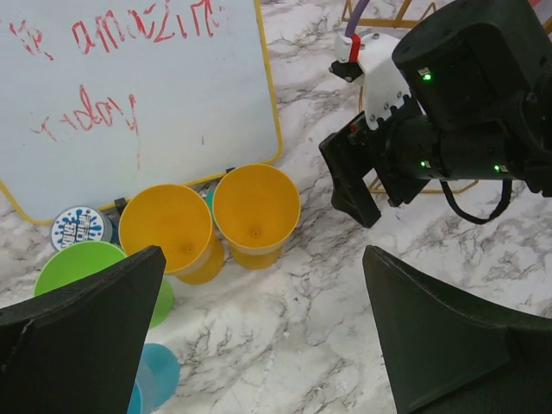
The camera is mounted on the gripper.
What's the remaining forward stroke to the yellow cup at [257, 200]? Answer: ~0.174 m.
Forward distance along the gripper's axis, fingertips to the green cup at [79, 260]? Answer: ~0.079 m.
On which side, left or right, of the fingers is the green cup at [79, 260]? Answer: Left.
What lateral offset separates the yellow cup at [257, 200] from the gripper's fingertips? Answer: Left: 0.017 m.
